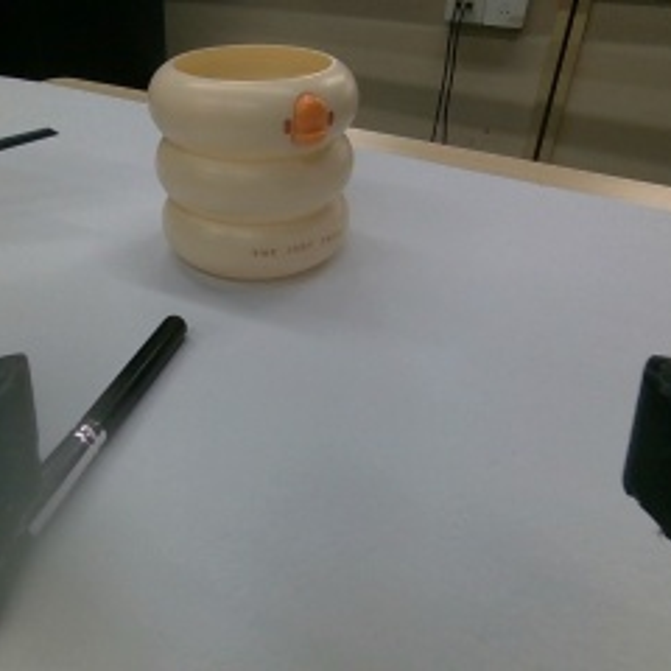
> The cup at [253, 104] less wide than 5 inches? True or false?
true
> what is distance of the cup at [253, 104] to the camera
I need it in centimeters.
25.9 centimeters
